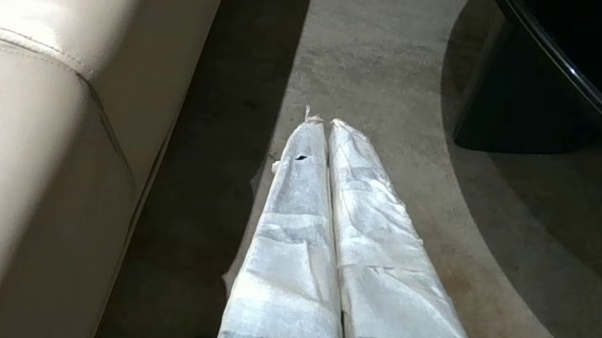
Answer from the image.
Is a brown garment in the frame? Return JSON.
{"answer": false}
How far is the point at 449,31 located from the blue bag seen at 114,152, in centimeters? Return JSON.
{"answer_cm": null}
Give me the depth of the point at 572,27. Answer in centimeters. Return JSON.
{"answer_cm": 39.5}
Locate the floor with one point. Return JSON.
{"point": [385, 48]}
